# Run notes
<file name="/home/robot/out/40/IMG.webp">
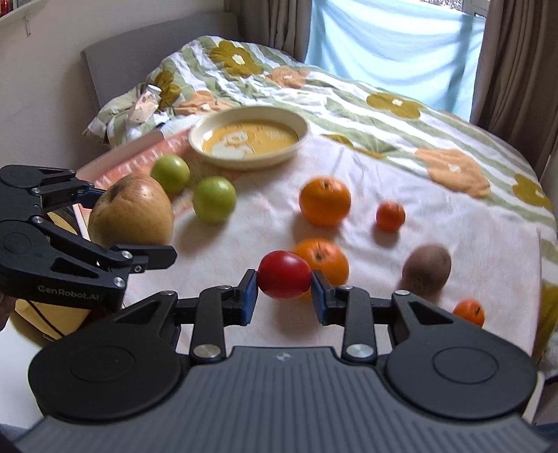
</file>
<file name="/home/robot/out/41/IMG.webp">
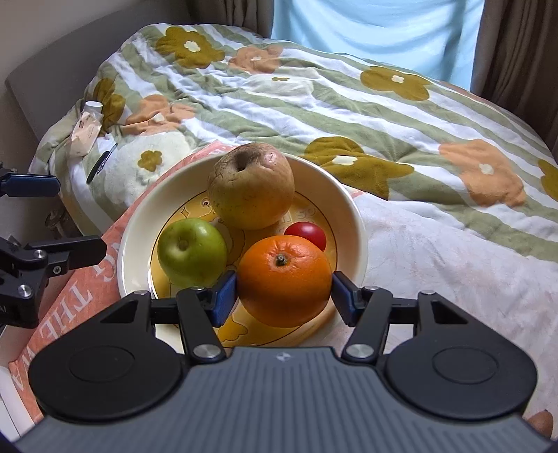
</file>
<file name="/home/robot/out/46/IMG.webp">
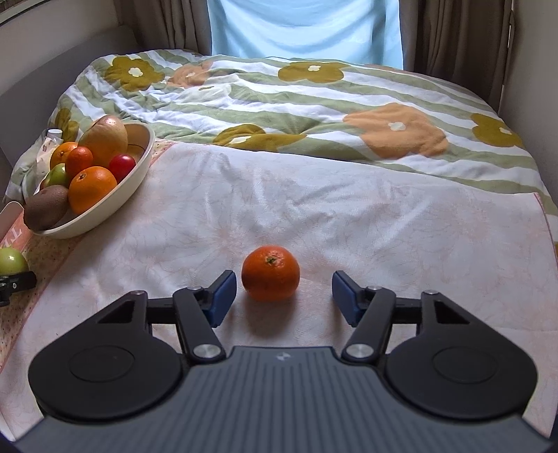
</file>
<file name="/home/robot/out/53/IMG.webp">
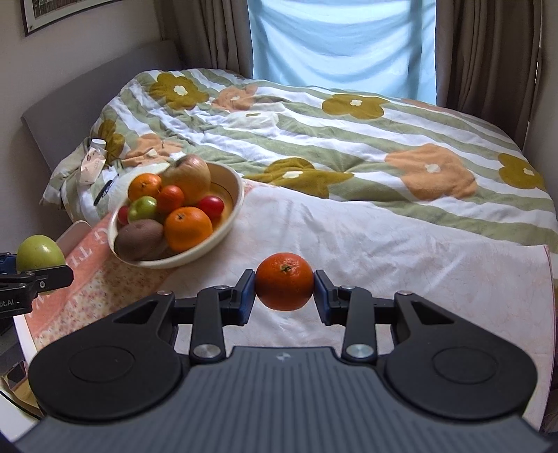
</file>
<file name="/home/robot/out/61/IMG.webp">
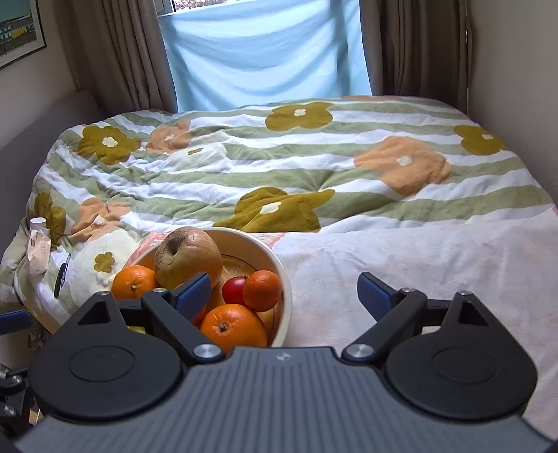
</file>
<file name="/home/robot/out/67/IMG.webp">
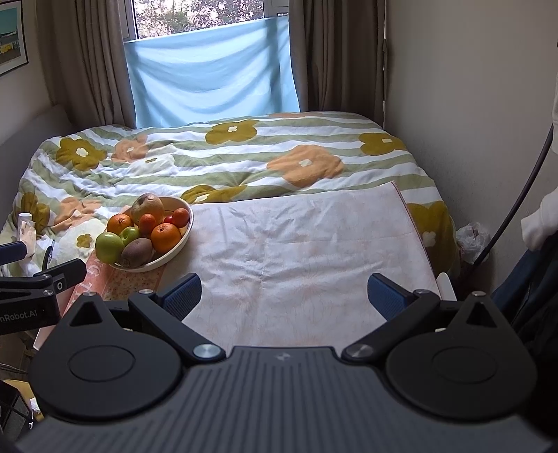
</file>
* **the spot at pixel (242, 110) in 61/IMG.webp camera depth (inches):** 42.6
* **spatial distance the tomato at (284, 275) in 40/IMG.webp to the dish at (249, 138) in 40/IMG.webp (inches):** 13.8
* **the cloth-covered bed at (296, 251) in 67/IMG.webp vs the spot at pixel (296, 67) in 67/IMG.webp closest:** cloth-covered bed at (296, 251) in 67/IMG.webp
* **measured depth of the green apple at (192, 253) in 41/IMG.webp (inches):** 6.5
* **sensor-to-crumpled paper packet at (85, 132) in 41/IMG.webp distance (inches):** 25.2
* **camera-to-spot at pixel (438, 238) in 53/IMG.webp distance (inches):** 10.9
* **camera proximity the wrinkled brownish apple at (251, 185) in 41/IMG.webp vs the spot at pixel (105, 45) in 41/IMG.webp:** wrinkled brownish apple at (251, 185) in 41/IMG.webp
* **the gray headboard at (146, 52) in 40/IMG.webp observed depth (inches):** 41.4
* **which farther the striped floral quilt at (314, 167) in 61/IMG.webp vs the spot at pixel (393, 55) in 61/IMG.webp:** spot at pixel (393, 55) in 61/IMG.webp
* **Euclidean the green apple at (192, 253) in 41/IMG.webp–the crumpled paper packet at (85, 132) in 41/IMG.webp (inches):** 31.8
